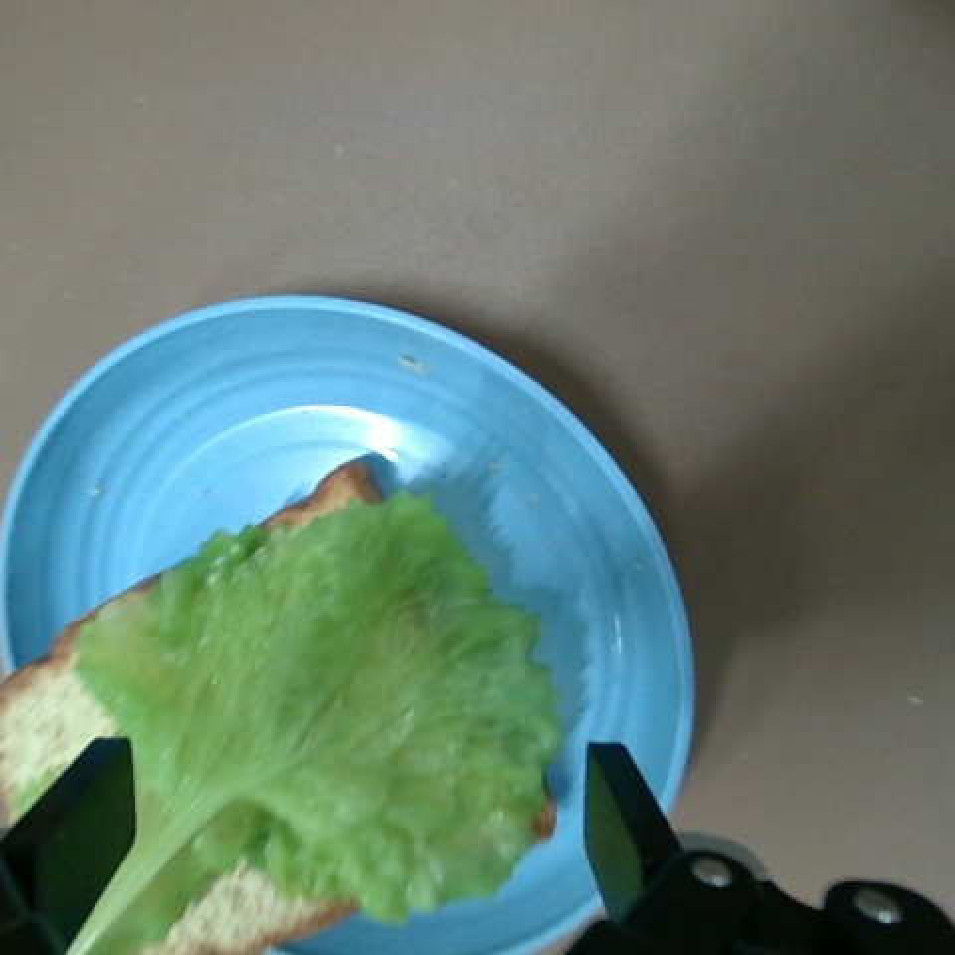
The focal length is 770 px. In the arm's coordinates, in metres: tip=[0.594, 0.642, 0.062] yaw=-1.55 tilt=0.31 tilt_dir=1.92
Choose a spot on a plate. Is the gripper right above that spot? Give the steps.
Plate: pixel (176, 438)
Spot straight below the gripper: (405, 701)
Error right in the image ≈ -0.076 m
Error up in the image ≈ 0.059 m
Image right, in the arm's axes = (cos(yaw), sin(yaw)) = (cos(-1.55), sin(-1.55)) = (0.021, -1.000)
Image up, in the arm's axes = (-sin(yaw), cos(yaw)) = (1.000, 0.021)
Move = error right × image right + error up × image up = -0.076 × (0.021, -1.000) + 0.059 × (1.000, 0.021) = (0.057, 0.077) m
New position = tip + move = (0.594, 0.642) + (0.057, 0.077) = (0.651, 0.719) m
Distance to move = √(0.057² + 0.077²) = 0.096 m
Lined up (within 0.02 m)? 0.096 ≥ 0.02, so no
